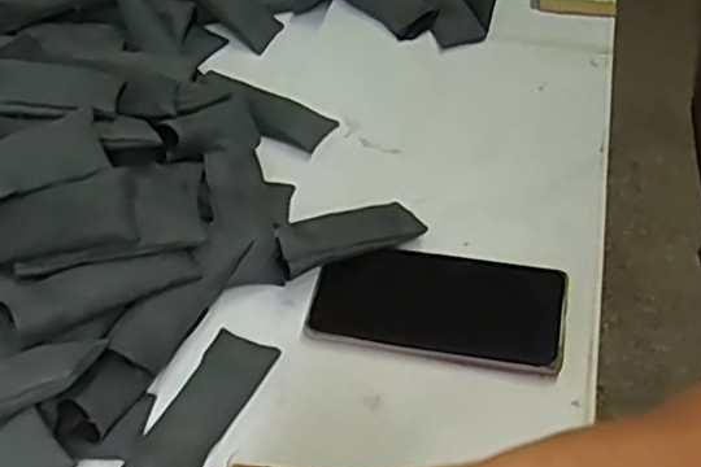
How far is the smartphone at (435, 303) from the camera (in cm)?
50.0
